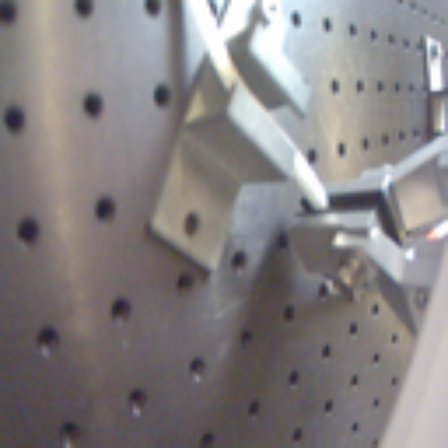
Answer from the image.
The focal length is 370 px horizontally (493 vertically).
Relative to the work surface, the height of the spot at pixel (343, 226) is 0.039 m.
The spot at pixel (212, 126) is 0.016 m above the work surface.
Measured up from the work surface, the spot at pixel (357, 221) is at 0.043 m.
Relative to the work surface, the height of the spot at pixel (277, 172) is 0.024 m.
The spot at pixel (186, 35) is 0.000 m above the work surface.
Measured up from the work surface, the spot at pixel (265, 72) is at 0.025 m.
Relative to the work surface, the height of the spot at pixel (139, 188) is 0.000 m.
